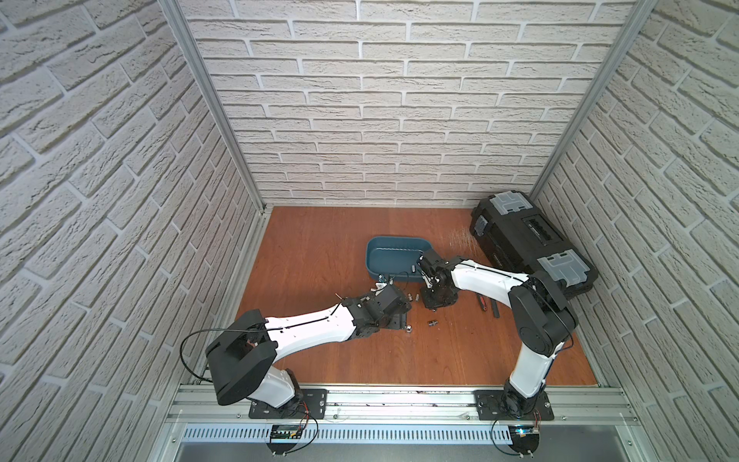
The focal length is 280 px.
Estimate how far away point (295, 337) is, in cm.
47.7
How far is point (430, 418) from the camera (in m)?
0.75
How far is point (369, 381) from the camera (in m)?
0.79
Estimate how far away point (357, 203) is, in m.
1.26
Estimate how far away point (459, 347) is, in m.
0.86
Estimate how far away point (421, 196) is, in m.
1.23
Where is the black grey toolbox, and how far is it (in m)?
(507, 225), 0.954 m
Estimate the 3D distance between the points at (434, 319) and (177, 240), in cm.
78.6
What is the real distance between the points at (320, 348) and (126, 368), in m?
0.45
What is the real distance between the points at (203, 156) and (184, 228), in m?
0.24
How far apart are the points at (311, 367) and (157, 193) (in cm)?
61.6
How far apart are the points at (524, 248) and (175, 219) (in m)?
1.02
